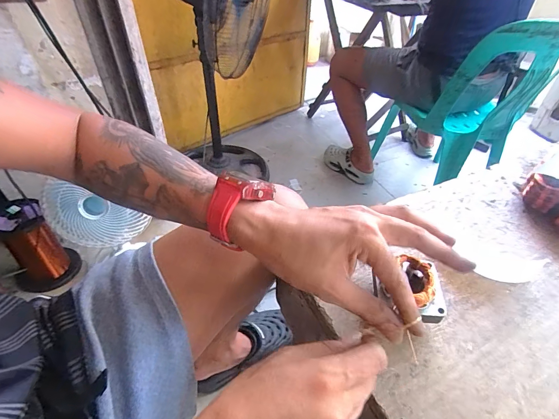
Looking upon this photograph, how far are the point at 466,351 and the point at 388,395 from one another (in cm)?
8.8

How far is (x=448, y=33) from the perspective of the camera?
3.326 feet

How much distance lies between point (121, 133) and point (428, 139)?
1.603 metres

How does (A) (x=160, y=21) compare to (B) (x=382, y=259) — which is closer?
(B) (x=382, y=259)

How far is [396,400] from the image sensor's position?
257 millimetres

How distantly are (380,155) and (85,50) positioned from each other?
1347 millimetres

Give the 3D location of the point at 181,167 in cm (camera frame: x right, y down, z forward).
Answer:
(-8.8, -3.8, 31.3)

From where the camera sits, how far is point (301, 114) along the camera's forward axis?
2.009 m

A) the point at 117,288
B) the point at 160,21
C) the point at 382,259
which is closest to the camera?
the point at 382,259

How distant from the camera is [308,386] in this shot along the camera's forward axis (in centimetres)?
21.4

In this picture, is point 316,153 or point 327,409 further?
point 316,153

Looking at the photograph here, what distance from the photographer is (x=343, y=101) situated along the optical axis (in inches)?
57.50

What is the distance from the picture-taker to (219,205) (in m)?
0.280

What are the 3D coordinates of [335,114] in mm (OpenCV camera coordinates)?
(340, -564, 1951)

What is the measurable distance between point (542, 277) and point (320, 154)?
1.427 meters

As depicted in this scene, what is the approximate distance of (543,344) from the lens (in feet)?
0.949

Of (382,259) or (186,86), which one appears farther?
(186,86)

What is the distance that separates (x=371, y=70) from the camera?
1.249 meters

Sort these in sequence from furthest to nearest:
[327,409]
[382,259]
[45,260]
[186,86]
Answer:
[186,86] → [45,260] → [382,259] → [327,409]

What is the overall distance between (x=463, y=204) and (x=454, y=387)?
248mm

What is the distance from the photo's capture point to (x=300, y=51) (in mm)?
1814

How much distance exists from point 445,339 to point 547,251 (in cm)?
19.8

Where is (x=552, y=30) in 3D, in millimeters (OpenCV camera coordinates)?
(662, -435, 746)
